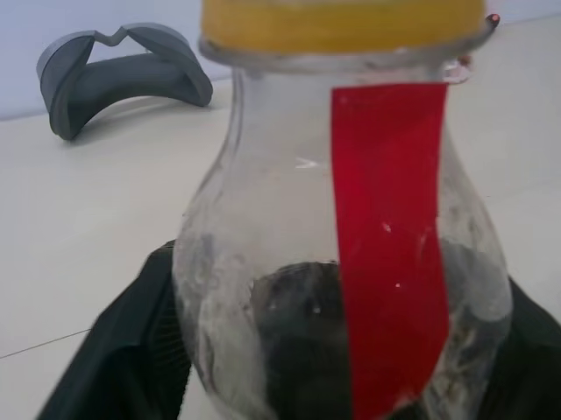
| estimated depth of point (159,297) (cm) | 6 |
| depth at point (92,334) (cm) | 6 |
| estimated depth of point (188,73) (cm) | 38 |
| real distance point (175,56) to point (92,334) (cm) | 36 |
